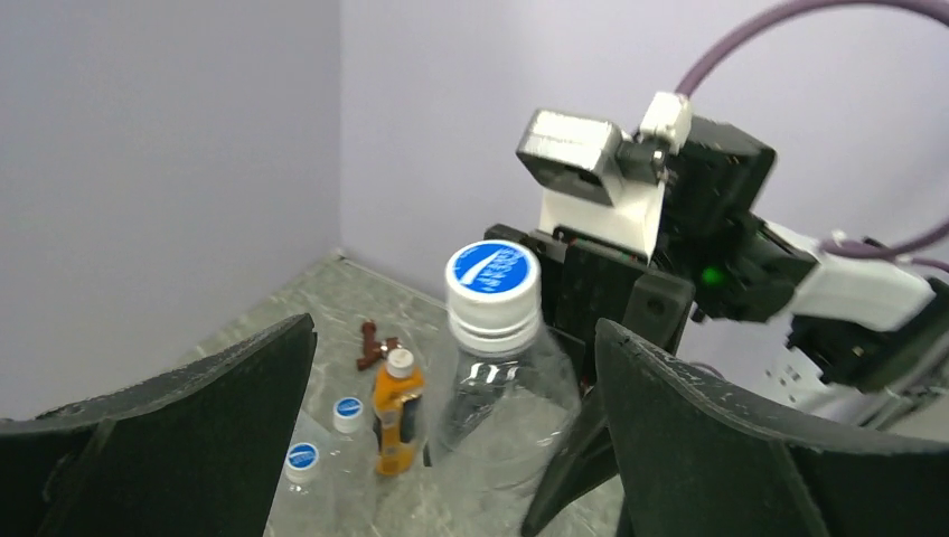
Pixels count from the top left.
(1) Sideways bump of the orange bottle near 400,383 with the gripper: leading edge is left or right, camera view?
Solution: Left.
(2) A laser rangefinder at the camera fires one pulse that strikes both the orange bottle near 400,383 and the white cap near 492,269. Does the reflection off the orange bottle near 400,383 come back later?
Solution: Yes.
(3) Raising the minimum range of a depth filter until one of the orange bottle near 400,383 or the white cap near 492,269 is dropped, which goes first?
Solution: The white cap.
